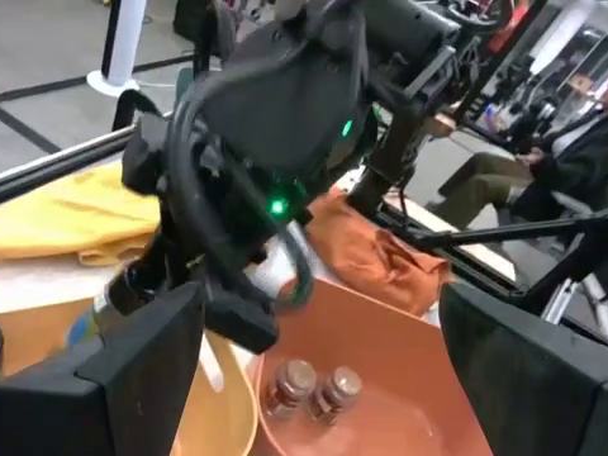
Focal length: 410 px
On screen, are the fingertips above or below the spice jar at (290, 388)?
above
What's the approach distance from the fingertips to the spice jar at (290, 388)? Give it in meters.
0.219
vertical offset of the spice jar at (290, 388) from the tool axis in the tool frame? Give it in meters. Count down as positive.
0.218
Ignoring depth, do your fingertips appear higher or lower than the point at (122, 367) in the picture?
higher
